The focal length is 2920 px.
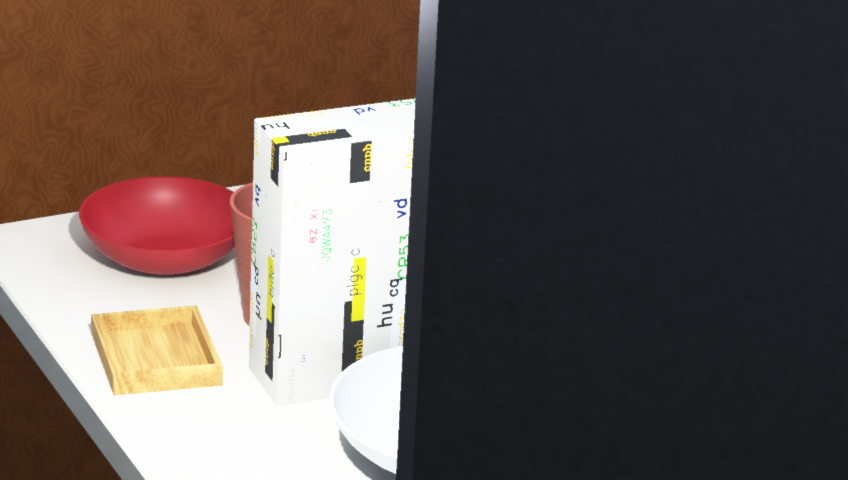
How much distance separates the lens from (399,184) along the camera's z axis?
2.106 m

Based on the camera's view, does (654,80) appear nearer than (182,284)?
Yes

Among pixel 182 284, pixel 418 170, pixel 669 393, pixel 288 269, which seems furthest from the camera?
pixel 182 284

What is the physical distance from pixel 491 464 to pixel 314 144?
0.501 m

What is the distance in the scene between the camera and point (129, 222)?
2.383 meters

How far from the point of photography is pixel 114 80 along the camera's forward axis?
2.665m

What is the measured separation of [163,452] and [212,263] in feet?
0.900

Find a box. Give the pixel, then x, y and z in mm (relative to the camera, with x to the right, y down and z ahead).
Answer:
(328, 243), at (-69, 3, 2104)

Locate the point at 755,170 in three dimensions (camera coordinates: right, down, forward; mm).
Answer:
(183, -38, 1617)

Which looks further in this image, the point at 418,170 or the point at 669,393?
the point at 669,393

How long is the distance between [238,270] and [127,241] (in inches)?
6.28

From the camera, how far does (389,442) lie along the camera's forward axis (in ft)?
6.894

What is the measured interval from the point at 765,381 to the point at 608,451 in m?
0.105

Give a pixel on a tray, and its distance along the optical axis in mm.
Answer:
(156, 350), 2210 mm

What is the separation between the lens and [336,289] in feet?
6.970

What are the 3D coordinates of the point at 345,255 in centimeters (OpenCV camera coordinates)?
(-5.7, 1.1, 211.5)

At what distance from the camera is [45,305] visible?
227.2cm

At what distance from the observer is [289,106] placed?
276.1cm

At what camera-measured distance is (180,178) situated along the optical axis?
2.398 metres
